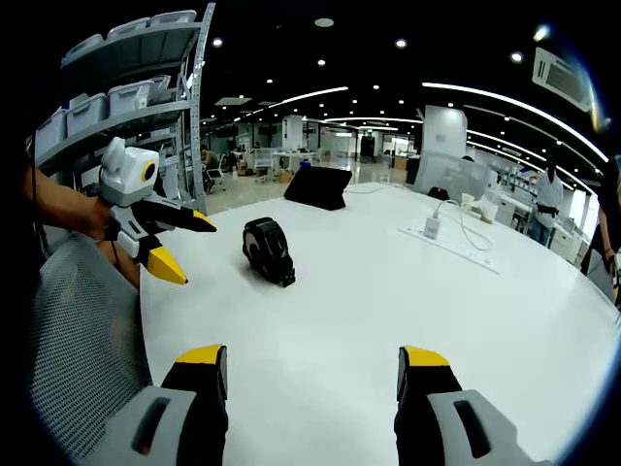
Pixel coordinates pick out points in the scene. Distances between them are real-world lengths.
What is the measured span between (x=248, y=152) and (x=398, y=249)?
221.73 inches

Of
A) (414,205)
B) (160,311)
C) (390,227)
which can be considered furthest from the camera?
(414,205)

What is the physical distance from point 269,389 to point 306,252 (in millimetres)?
267

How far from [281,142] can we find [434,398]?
6.204 metres

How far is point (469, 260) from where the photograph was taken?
0.380m

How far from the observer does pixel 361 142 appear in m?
5.173

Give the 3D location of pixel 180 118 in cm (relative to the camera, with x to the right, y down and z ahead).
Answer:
(-90.8, -89.0, 98.7)

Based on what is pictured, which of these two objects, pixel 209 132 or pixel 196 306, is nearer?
pixel 196 306

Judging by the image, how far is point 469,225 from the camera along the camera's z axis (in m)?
0.587

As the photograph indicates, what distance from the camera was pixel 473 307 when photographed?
0.249m

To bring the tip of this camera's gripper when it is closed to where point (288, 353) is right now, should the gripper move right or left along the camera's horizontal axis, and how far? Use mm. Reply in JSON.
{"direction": "left", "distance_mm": 30}

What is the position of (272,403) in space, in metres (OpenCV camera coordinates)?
(-0.038, 0.143, 0.147)

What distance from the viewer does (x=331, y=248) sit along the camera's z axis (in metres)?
0.414

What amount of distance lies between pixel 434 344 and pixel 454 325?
0.174 feet

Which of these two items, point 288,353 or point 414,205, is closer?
point 288,353

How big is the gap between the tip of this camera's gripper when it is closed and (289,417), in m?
0.092

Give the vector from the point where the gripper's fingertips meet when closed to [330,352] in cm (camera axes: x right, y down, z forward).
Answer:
(1.5, 5.2, 7.8)

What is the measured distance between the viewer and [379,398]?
0.150 metres

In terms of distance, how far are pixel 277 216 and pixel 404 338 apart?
17.89 inches

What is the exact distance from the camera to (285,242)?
0.984 ft

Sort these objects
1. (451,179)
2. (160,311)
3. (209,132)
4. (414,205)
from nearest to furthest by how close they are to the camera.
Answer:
(160,311) → (414,205) → (451,179) → (209,132)

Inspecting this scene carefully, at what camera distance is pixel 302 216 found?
57.1 cm

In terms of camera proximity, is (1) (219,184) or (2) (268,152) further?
(2) (268,152)

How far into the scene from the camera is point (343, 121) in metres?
5.070

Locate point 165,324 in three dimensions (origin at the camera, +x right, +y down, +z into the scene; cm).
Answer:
(-20.1, 10.4, 21.3)

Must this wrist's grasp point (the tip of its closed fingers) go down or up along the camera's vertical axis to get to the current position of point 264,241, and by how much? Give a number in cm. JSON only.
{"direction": "up", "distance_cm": 7.2}

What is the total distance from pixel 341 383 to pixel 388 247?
0.319m
